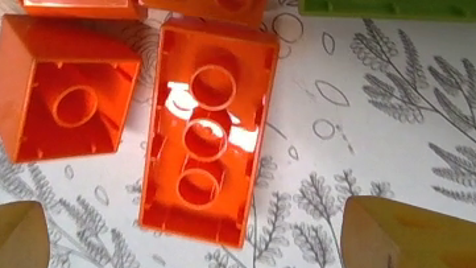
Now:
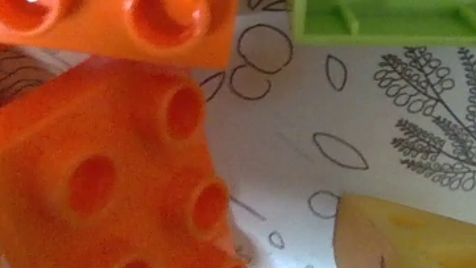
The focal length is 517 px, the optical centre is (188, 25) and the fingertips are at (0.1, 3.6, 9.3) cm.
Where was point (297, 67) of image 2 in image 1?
[306, 39]
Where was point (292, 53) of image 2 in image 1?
[303, 30]
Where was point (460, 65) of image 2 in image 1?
[400, 41]
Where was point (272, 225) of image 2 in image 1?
[290, 142]
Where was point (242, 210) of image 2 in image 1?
[272, 130]
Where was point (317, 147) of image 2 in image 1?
[318, 89]
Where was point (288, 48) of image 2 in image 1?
[300, 27]
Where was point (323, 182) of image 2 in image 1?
[322, 114]
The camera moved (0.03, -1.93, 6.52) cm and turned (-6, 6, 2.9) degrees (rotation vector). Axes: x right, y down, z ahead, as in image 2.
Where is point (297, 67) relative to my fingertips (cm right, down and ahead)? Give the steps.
Match in image 1: (306, 39)
Lens distortion: small
Without the rotation = (306, 39) rotated by (6, -6, -2.9) degrees = (250, -20)
Shift in y = -20 − 67 = -87 px
Pixels from centre = -20 − 25 = -45 px
Depth = (focal length × move down − pixels from centre × move ahead) ÷ shift = (517 × (-1.93) − (-45) × 6.52) ÷ (-87) = (-997.81 − (-293.4)) ÷ (-87) = -704.41 ÷ (-87) = 8.1 cm
Right of the camera = (x − centre x) × depth ÷ focal length = (297 − 188) × 8.1 ÷ 517 = 1.7 cm
Down from the camera = (y − centre y) × depth ÷ focal length = (67 − 25) × 8.1 ÷ 517 = 0.7 cm
From the fingertips = (right, down, depth) − fingertips = (1.7, 0.7, 8.1) − (0.1, 3.6, 9.3) = (1.6, -2.9, -1.2) cm
If I closed now, would that point be between the fingertips? no
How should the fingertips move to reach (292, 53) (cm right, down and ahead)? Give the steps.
Match in image 1: (303, 30)
Lens distortion: small
Without the rotation = (303, 30) rotated by (6, -6, -2.9) degrees = (246, -28)
Shift in y = -28 − 53 = -81 px
Pixels from centre = -28 − 25 = -53 px
Depth = (focal length × move down − pixels from centre × move ahead) ÷ shift = (517 × (-1.93) − (-53) × 6.52) ÷ (-81) = (-997.81 − (-345.56)) ÷ (-81) = -652.25 ÷ (-81) = 8.1 cm
Right of the camera = (x − centre x) × depth ÷ focal length = (292 − 188) × 8.1 ÷ 517 = 1.6 cm
Down from the camera = (y − centre y) × depth ÷ focal length = (53 − 25) × 8.1 ÷ 517 = 0.4 cm
From the fingertips = (right, down, depth) − fingertips = (1.6, 0.4, 8.1) − (0.1, 3.6, 9.3) = (1.5, -3.2, -1.2) cm
If I closed now, would that point be between the fingertips? no
